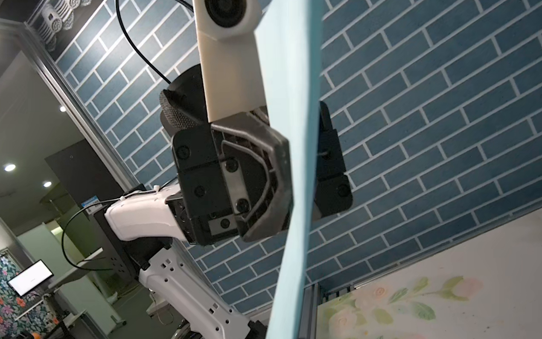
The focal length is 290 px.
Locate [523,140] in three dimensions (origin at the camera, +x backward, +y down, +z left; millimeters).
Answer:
(-581, -51, -493)

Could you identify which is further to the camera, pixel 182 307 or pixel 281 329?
pixel 182 307

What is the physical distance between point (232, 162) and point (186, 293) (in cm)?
34.7

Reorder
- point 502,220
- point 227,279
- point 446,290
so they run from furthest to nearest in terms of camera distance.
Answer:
point 227,279 → point 502,220 → point 446,290

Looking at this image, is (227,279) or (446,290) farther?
(227,279)

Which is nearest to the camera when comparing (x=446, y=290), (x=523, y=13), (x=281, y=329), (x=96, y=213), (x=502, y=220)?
(x=281, y=329)

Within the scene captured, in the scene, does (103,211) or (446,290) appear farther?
(446,290)

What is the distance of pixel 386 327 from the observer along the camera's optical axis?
50.0cm

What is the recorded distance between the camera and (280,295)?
87 millimetres

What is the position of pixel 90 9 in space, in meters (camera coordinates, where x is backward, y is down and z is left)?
(-0.652, -0.331, 0.405)

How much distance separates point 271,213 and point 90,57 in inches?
29.30

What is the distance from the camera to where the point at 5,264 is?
2569 millimetres

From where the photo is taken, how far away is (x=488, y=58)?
0.556m

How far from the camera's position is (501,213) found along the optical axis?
2.039ft

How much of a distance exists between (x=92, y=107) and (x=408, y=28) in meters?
0.729

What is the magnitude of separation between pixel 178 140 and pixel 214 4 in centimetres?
6.8

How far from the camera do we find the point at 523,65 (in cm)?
55.1

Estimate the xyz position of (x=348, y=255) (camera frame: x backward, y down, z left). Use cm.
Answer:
(-69.9, 19.7, -19.0)

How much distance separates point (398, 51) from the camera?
574 millimetres

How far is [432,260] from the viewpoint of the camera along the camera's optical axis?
0.579 m

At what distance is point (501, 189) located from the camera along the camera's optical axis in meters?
0.610

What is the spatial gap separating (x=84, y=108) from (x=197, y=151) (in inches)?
28.46

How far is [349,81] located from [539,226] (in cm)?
40.6
